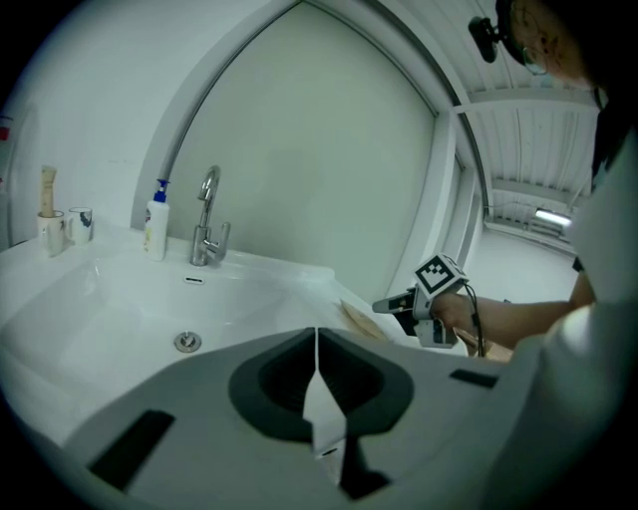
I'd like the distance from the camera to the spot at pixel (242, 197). Roughly 53.9 centimeters.
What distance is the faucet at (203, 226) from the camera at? Roughly 33.8 centimeters.
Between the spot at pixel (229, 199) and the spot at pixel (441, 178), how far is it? Roughly 154.2 centimeters.
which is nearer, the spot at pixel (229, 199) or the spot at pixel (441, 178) The spot at pixel (229, 199).
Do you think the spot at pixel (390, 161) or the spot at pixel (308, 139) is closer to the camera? The spot at pixel (308, 139).
